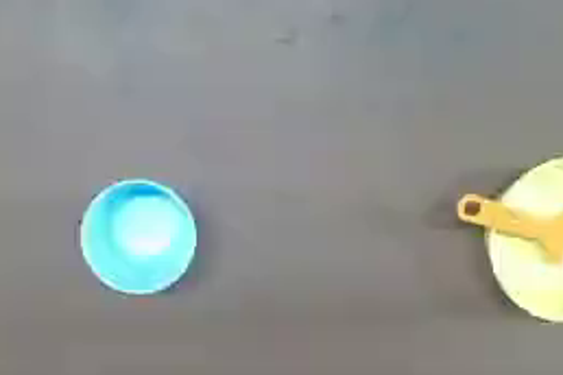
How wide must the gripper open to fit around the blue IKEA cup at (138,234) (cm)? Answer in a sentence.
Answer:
The blue IKEA cup at (138,234) measures 8.1 centimeters across.
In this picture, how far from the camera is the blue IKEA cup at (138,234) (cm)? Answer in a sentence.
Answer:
The blue IKEA cup at (138,234) is at a depth of 63.6 centimeters.
